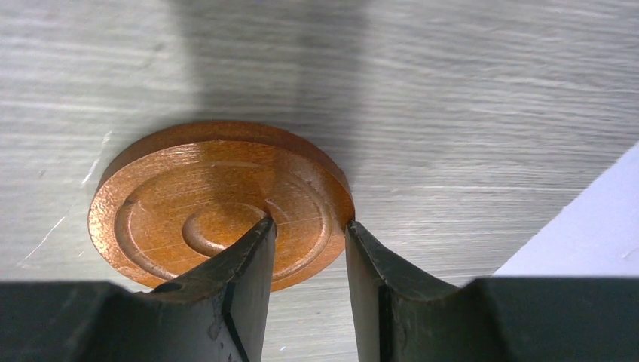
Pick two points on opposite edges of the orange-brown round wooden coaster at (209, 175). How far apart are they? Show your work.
Physical size ≈ 10.1 cm
Opposite edges: (93, 201), (353, 208)
Size in pixels = √((353 - 93)² + (208 - 201)²) = 260 px
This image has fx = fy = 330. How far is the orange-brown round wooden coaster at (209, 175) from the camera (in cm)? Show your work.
Depth = focal length × physical size / size in pixels = 330 × 10.1 / 260 = 12.8 cm
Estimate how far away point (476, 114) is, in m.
0.13
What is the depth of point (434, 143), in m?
0.14
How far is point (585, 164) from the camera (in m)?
0.16
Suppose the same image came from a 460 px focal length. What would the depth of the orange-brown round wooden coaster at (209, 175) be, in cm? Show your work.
Depth = focal length × physical size / size in pixels = 460 × 10.1 / 260 = 17.9 cm
